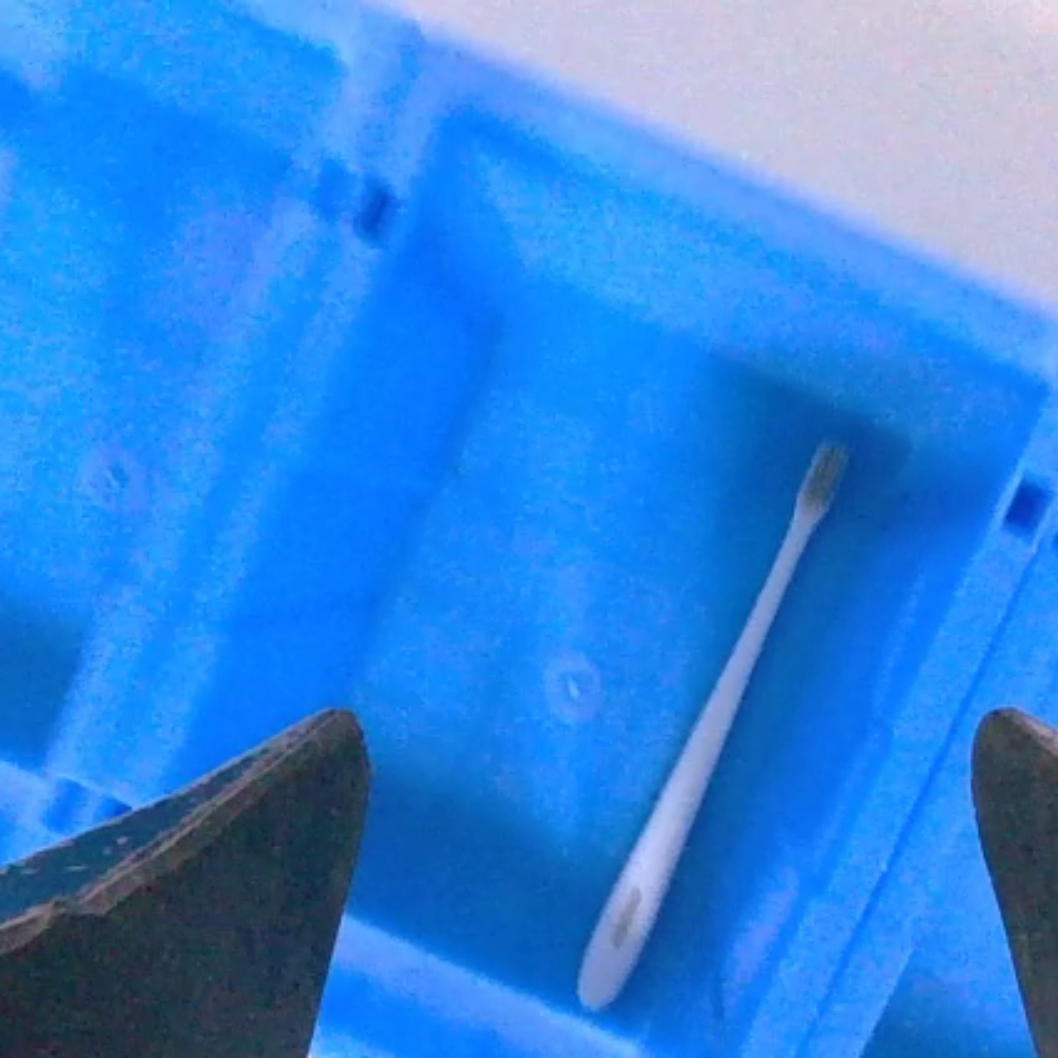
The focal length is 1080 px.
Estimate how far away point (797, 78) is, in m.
0.319
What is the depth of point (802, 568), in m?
0.324
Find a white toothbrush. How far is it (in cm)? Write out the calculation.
Pixel: (648, 872)
Endpoints: (590, 1005), (830, 445)
Apparent span = sqrt((830 - 590)^2 + (1005 - 445)^2) = 609 px
Actual span: about 18.6 cm
Depth = focal length * actual span / apparent span = 1080 * 18.6 / 609 = 33.0 cm
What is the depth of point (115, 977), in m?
0.082
